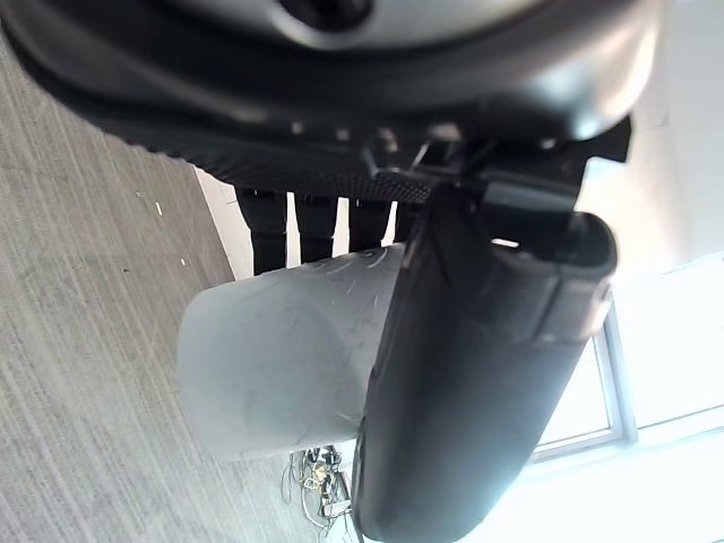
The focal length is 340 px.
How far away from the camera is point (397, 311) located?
0.062 meters

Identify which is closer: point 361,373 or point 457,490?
point 457,490

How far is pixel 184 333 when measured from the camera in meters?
0.101

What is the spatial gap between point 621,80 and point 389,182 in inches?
1.86

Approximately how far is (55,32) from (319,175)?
0.146ft

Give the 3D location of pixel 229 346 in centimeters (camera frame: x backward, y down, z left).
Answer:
(-9.6, 1.7, 4.1)

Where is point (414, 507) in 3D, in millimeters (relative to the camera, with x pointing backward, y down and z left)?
(-67, 43, -7)

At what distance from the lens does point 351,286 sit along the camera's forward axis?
98 millimetres

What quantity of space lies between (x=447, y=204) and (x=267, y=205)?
4.23 inches

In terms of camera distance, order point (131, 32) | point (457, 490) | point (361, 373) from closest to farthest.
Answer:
1. point (131, 32)
2. point (457, 490)
3. point (361, 373)

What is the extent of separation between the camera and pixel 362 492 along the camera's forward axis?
0.075m

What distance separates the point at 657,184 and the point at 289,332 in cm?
170.2

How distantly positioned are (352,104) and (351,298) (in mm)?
57

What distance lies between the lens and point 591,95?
0.177 ft

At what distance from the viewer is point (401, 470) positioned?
0.210 feet

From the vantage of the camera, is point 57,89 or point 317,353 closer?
point 57,89

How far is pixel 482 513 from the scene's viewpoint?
6.8cm

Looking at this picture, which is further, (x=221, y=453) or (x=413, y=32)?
(x=221, y=453)

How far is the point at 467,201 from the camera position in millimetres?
53

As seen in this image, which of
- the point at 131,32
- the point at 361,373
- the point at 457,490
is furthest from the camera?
the point at 361,373

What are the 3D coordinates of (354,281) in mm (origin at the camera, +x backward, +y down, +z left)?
(-100, -1, 7)

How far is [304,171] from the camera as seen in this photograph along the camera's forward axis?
6.7 cm
